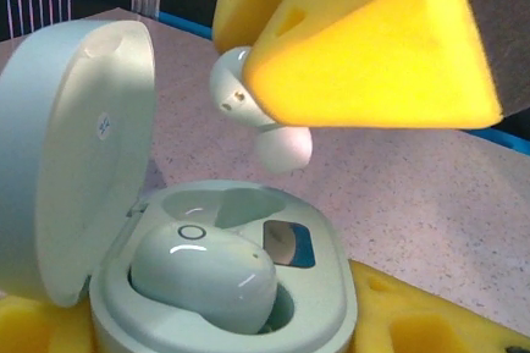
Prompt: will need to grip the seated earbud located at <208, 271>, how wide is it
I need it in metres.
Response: ~0.012 metres

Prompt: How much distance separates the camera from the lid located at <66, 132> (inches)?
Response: ~2.3 inches

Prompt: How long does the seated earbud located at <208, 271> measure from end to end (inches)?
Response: ~0.8 inches

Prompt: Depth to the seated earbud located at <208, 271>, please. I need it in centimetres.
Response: ~6.2 centimetres

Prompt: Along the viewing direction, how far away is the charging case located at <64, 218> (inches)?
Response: ~2.4 inches

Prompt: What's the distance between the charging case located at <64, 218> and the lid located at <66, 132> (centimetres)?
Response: ~1.1 centimetres

